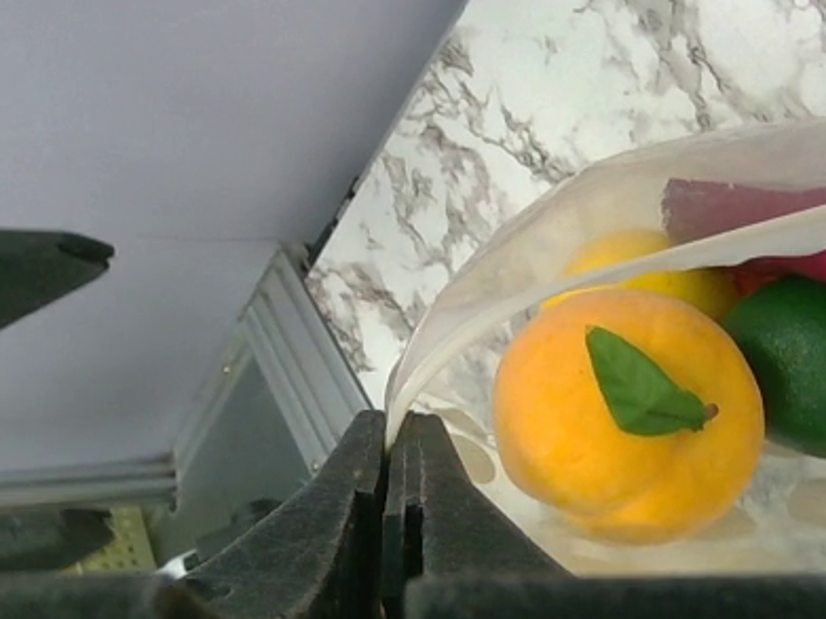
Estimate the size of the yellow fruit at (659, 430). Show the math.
Physical size ≈ 7.7 cm
Edges: (514, 341), (746, 484)
Size in the image = √((746 − 514)² + (484 − 341)²) = 273 px
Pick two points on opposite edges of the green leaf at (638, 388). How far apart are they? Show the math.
Physical size ≈ 1.9 cm
Edges: (614, 421), (657, 365)
Size in the image = √((657 − 614)² + (421 − 365)²) = 71 px
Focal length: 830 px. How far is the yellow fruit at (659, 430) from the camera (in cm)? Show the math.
Depth = focal length × physical size ÷ size in the image = 830 × 7.7 ÷ 273 = 23.4 cm
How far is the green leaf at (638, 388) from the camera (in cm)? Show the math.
Depth = focal length × physical size ÷ size in the image = 830 × 1.9 ÷ 71 = 22.2 cm
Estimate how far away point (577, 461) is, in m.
0.223
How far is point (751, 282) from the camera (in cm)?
27.7
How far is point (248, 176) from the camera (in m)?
0.642
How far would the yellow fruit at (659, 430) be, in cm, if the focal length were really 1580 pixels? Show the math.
Depth = focal length × physical size ÷ size in the image = 1580 × 7.7 ÷ 273 = 44.6 cm
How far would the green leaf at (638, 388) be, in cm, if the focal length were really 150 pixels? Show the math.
Depth = focal length × physical size ÷ size in the image = 150 × 1.9 ÷ 71 = 4.0 cm
